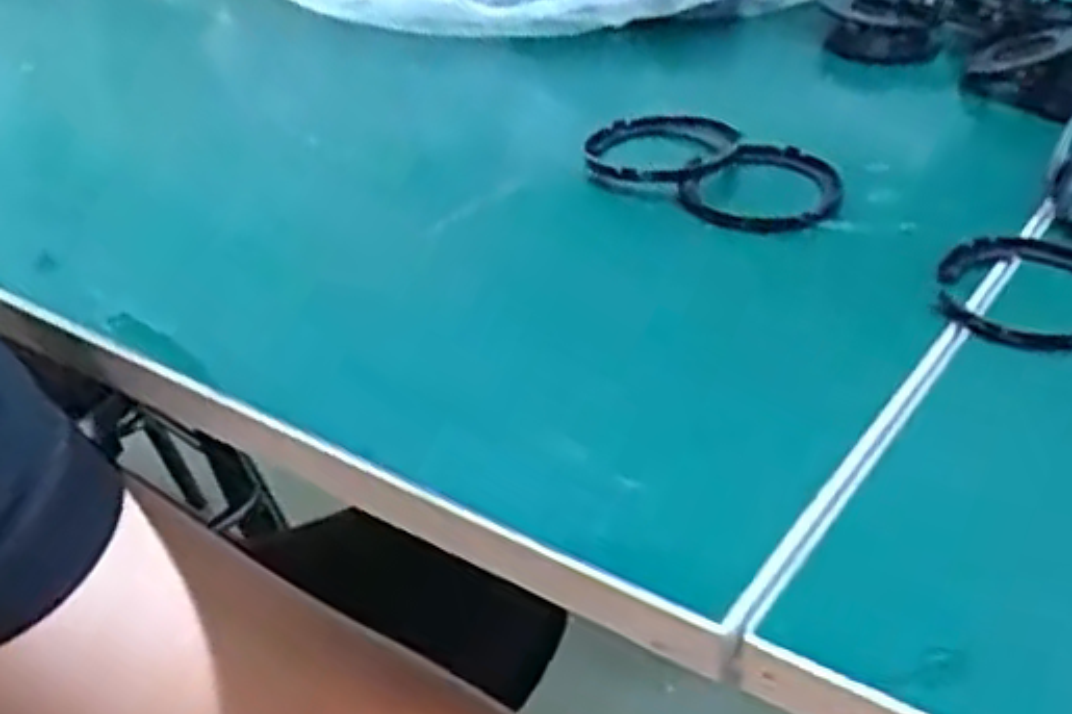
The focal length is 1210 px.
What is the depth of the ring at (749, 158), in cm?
38.5
